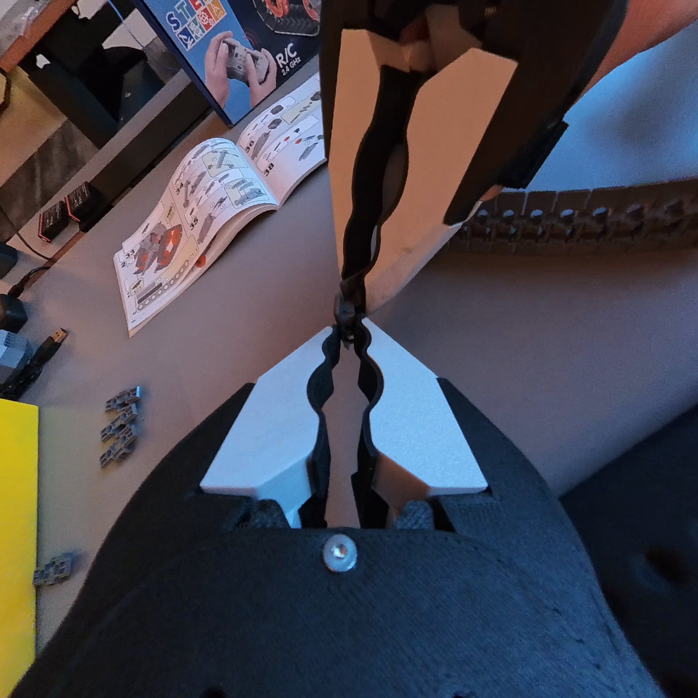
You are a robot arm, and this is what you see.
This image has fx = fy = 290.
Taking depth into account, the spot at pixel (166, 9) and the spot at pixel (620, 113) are 35.2 cm apart.
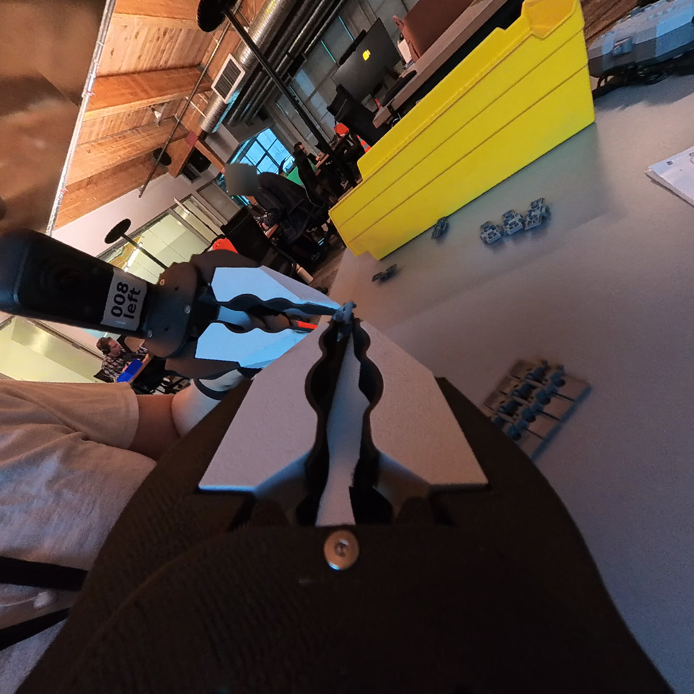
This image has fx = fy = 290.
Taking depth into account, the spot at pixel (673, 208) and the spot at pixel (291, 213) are 323.7 cm apart.
